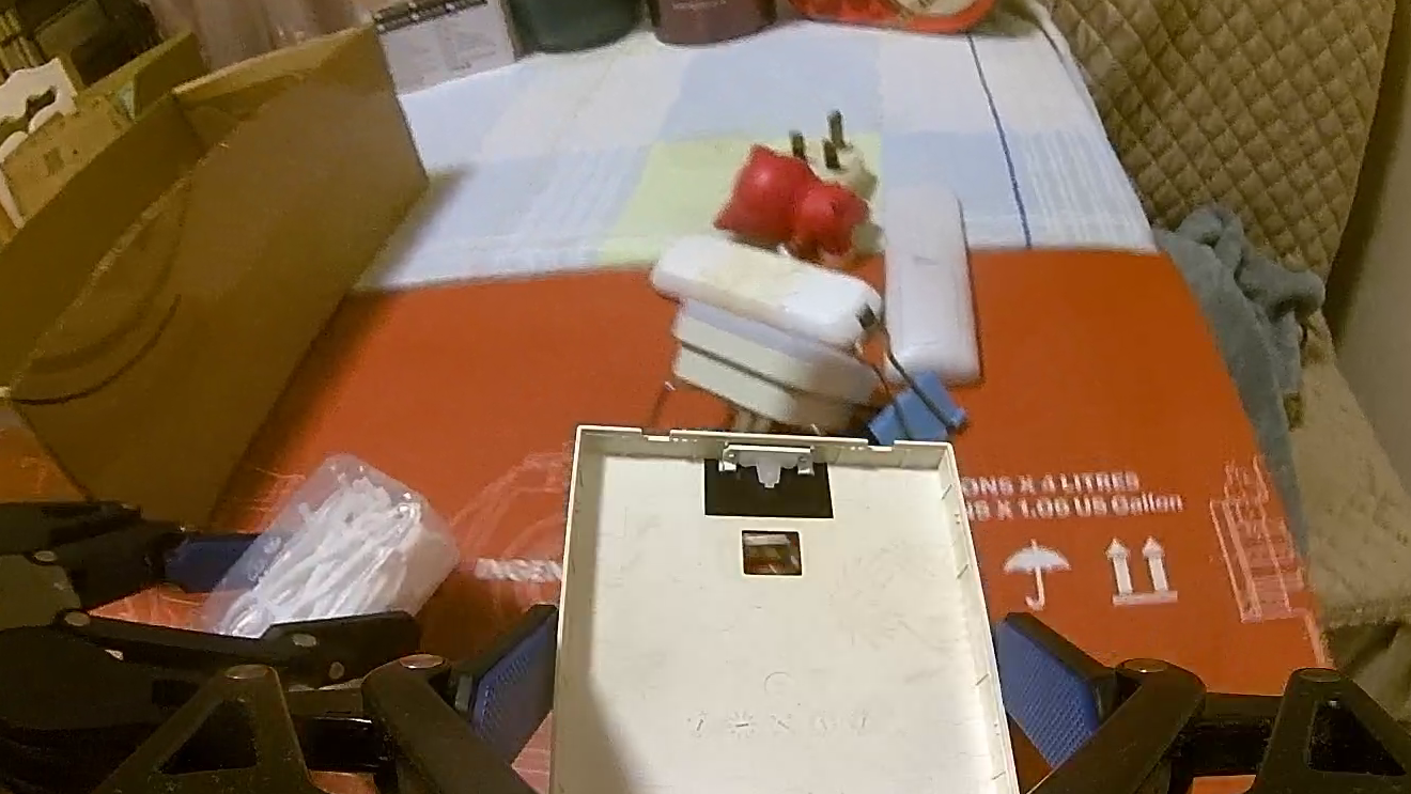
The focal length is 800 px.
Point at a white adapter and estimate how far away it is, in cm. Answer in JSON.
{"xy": [775, 356], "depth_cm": 26.8}
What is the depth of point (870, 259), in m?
0.40
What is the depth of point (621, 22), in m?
0.65
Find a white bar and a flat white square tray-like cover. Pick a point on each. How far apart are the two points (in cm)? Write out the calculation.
White bar: pixel (930, 292), depth ≈ 34.7 cm
Flat white square tray-like cover: pixel (780, 634), depth ≈ 13.6 cm
Difference across the image ≈ 11.7 cm
Depth difference = 34.7 - 13.6 = 21.1 cm
Total distance = √(difference across the image² + depth difference²) = √(11.7² + 21.1²) = 24.1 cm
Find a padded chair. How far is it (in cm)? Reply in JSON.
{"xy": [1213, 14], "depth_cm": 60.5}
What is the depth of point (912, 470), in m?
0.16
